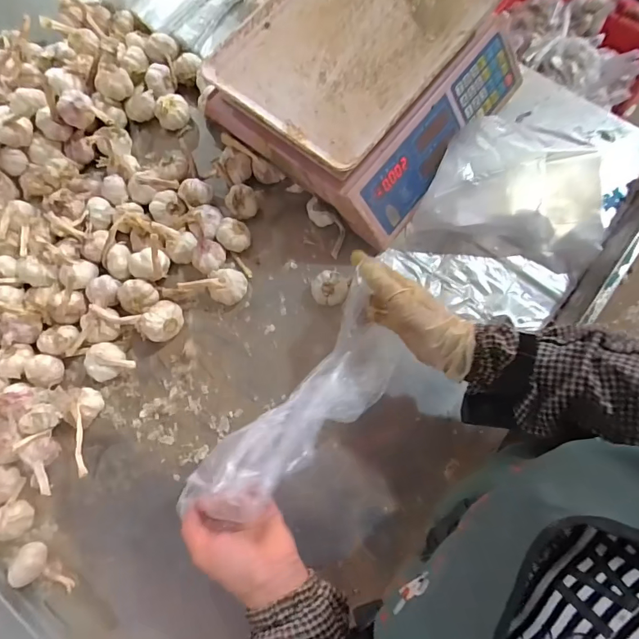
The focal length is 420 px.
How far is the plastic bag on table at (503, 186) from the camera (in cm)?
53.8
